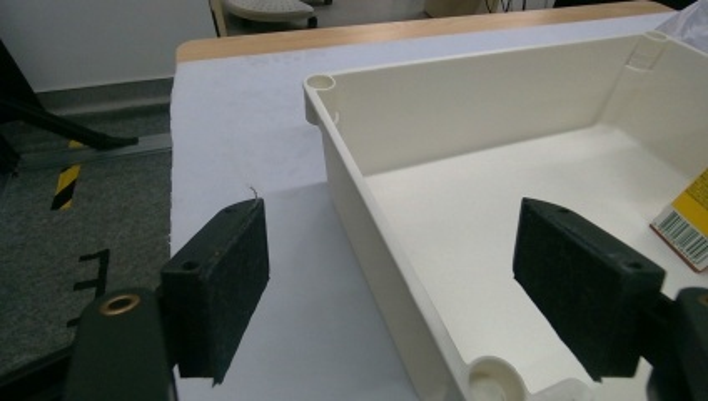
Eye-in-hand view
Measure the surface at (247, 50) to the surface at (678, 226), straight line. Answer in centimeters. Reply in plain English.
The surface at (247, 50) and the surface at (678, 226) are 44.4 centimetres apart.
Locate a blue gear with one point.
I can't see the blue gear here.
